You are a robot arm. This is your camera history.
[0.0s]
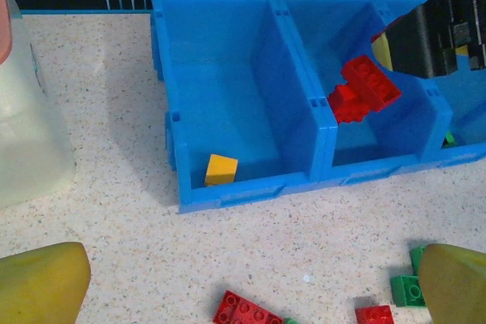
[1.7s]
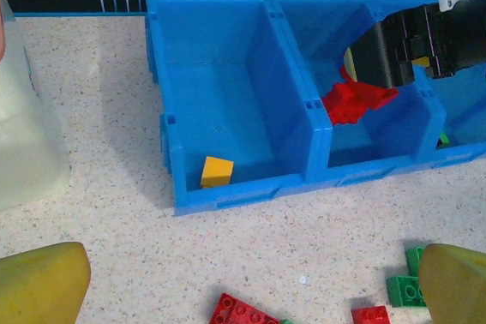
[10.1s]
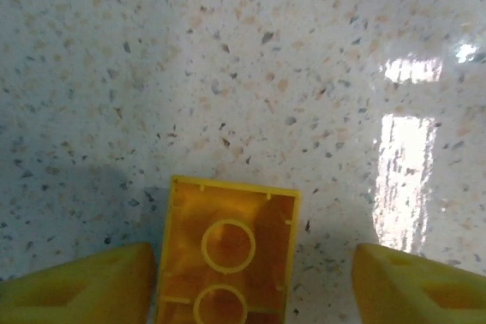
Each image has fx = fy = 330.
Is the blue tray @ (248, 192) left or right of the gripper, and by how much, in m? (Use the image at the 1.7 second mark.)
It comes to 0.005 meters to the left.
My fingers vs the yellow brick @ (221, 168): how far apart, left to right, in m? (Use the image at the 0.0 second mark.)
Best guess: 0.035 meters to the left.
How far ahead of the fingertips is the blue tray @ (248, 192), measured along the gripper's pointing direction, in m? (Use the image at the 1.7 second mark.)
I'd say 0.217 meters.
